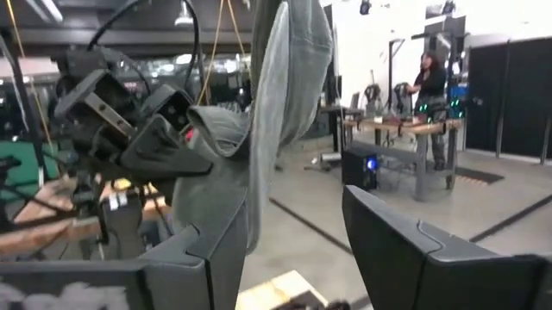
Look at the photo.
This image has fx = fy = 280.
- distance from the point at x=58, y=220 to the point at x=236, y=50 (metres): 4.32
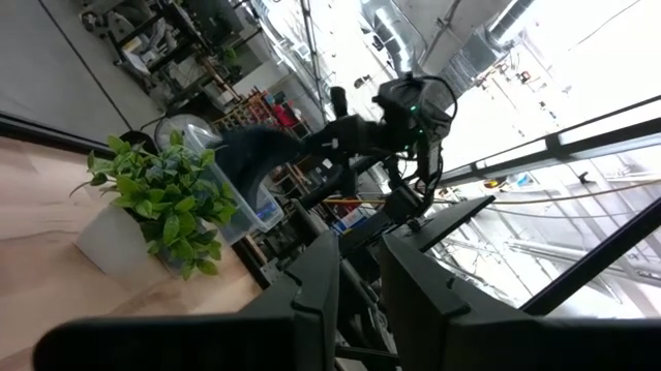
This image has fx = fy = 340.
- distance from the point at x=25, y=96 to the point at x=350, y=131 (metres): 2.03
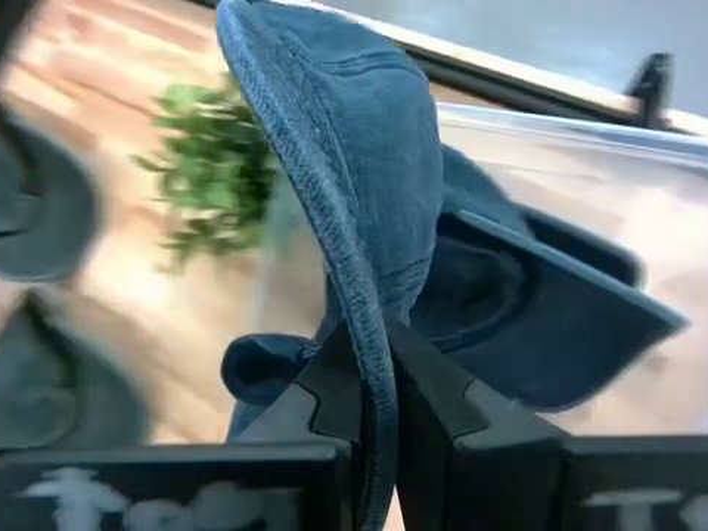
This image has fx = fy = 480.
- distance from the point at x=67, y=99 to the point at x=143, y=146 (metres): 0.14
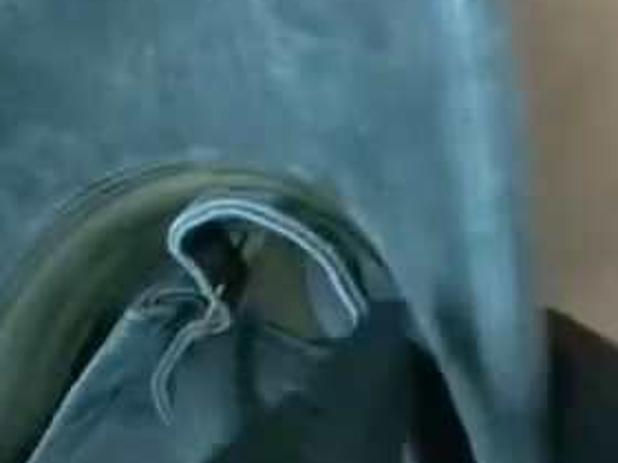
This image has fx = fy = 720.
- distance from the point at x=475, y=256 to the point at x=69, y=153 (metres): 0.10
